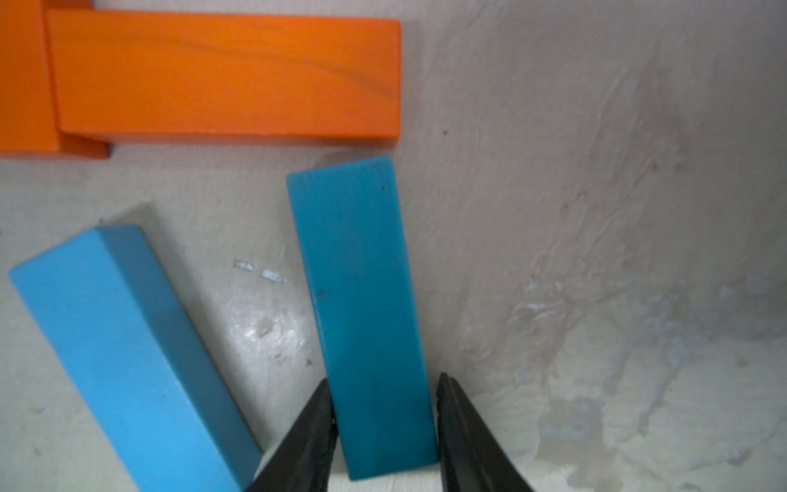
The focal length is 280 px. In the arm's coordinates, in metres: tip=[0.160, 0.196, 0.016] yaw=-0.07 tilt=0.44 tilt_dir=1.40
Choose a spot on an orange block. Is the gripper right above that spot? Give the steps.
Orange block: pixel (168, 77)
Spot straight below the gripper: (391, 401)
Gap right in the picture ≈ -0.062 m
Gap up in the picture ≈ 0.093 m
Picture right, in the arm's axes = (cos(yaw), sin(yaw)) = (cos(-0.07), sin(-0.07)) = (0.998, -0.070)
Picture up, in the arm's axes = (-sin(yaw), cos(yaw)) = (0.070, 0.998)
Move = gap right × picture right + gap up × picture up = -0.062 × (0.998, -0.070) + 0.093 × (0.070, 0.998) = (-0.055, 0.097) m
Target = tip + move = (0.160, 0.196) + (-0.055, 0.097) = (0.105, 0.293) m
Length of the move = √((-0.055)² + 0.097²) = 0.112 m
Lined up (within 0.02 m)? 0.112 ≥ 0.02, so no
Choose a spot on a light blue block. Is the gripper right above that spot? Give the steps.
Light blue block: pixel (94, 289)
Spot straight below the gripper: (391, 401)
Gap right in the picture ≈ -0.085 m
Gap up in the picture ≈ 0.039 m
Picture right, in the arm's axes = (cos(yaw), sin(yaw)) = (cos(-0.07), sin(-0.07)) = (0.998, -0.070)
Picture up, in the arm's axes = (-sin(yaw), cos(yaw)) = (0.070, 0.998)
Move = gap right × picture right + gap up × picture up = -0.085 × (0.998, -0.070) + 0.039 × (0.070, 0.998) = (-0.082, 0.045) m
Target = tip + move = (0.160, 0.196) + (-0.082, 0.045) = (0.078, 0.241) m
Length of the move = √((-0.082)² + 0.045²) = 0.094 m
Lined up (within 0.02 m)? 0.094 ≥ 0.02, so no
